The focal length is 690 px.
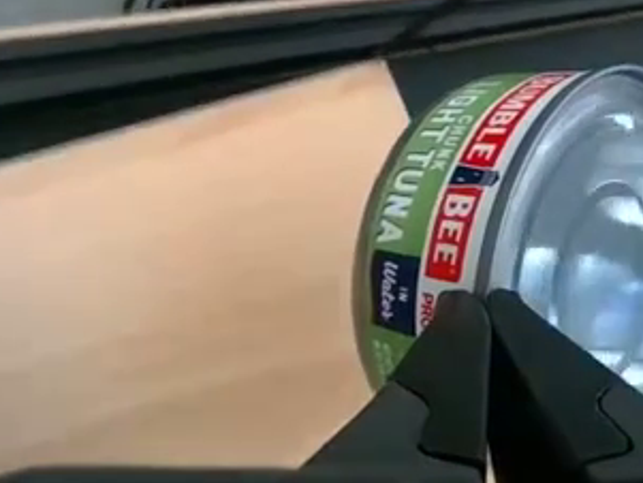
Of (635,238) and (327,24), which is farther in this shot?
(327,24)

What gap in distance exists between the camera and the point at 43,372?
177mm

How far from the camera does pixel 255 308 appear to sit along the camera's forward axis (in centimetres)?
20.4

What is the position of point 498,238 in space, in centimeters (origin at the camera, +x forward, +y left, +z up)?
(10.9, -2.9, 0.1)

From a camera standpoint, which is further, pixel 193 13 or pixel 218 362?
pixel 193 13

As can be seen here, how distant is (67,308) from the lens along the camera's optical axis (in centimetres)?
18.1

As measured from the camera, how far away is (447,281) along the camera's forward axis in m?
0.11

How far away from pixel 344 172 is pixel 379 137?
0.02 m

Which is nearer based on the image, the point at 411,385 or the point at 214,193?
the point at 411,385

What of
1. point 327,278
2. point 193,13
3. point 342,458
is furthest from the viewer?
point 193,13

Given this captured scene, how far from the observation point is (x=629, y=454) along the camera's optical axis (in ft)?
0.19

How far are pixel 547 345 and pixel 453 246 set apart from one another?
0.110ft

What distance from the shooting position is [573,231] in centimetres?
12.3

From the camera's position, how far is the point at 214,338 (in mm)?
197

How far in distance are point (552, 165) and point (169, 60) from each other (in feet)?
0.52

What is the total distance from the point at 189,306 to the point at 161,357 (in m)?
0.01

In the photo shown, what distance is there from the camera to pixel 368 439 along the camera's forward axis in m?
0.06

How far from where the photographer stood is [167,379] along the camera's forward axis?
18.9 centimetres

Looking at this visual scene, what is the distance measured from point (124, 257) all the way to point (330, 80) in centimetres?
9.0

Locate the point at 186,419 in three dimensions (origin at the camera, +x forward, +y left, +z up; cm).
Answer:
(19.0, 3.4, -4.7)

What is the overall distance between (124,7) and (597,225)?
1.18 metres

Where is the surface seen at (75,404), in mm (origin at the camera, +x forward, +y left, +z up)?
(178, 59, -39)

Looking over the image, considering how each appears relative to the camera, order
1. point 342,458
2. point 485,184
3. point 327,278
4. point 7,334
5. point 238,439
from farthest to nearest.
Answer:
point 327,278
point 238,439
point 7,334
point 485,184
point 342,458
